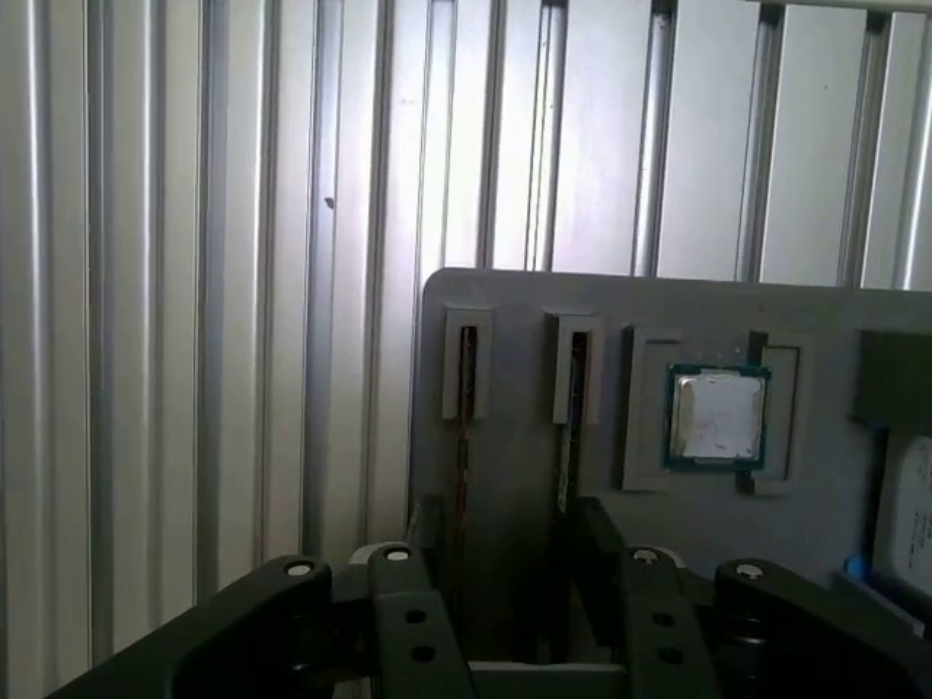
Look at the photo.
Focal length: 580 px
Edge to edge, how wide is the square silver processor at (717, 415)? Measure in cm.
3 centimeters.
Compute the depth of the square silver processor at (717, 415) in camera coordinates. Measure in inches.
8 inches.
